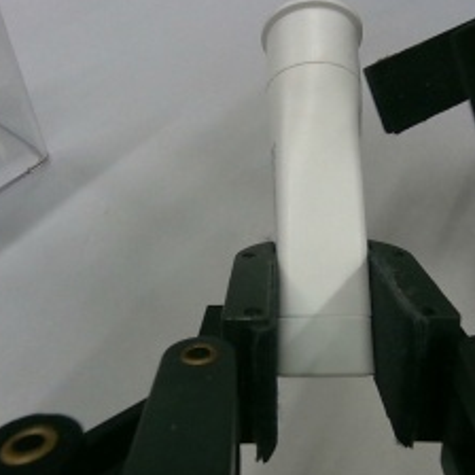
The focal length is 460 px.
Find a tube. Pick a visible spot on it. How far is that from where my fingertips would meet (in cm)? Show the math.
Where the fingertips would meet: pixel (321, 278), depth ≈ 11.4 cm
Tube: pixel (319, 194), depth ≈ 8.6 cm
Ahead = object depth − fingertip depth = 8.6 − 11.4 = -2.8 cm
Right of the fingertips ≈ -0.3 cm
Down from the fingertips ≈ -1.8 cm
Straight-line distance = √(ahead² + right² + down²) = √((-2.8)² + (-0.3)² + (-1.8)²) = 3.3 cm
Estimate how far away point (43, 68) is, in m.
0.24
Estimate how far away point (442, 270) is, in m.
0.20
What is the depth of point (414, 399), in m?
0.07
